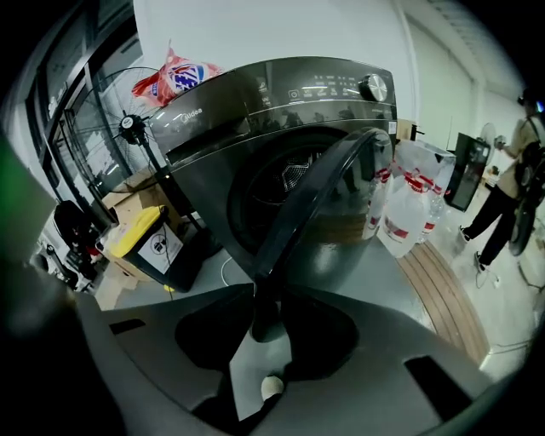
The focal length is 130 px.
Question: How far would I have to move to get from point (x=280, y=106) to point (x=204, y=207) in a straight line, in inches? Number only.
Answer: 11.0

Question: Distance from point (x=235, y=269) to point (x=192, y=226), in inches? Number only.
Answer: 34.5

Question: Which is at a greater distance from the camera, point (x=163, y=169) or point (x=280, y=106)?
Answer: point (x=163, y=169)

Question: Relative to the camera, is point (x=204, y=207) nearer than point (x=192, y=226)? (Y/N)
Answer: Y

